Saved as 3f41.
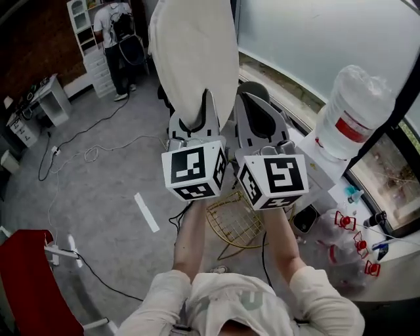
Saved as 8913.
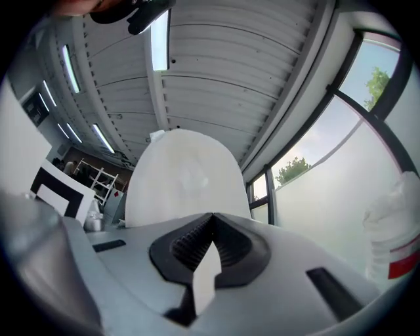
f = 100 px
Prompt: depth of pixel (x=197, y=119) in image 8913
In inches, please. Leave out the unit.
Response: 62

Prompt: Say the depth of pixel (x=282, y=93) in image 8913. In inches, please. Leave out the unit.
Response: 37

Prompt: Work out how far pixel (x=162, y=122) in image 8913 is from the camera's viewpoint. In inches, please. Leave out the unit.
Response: 59

